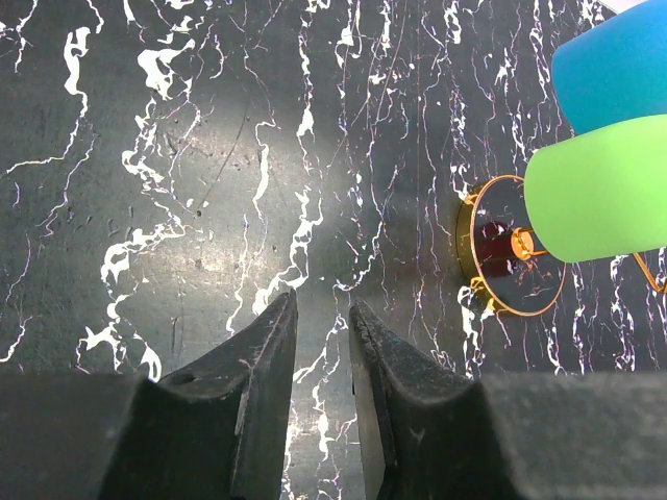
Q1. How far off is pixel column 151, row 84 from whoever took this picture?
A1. 30.2 cm

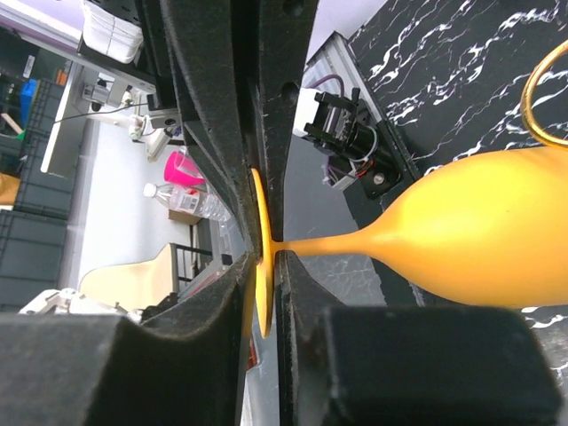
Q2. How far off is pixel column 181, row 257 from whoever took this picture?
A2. 237.3 cm

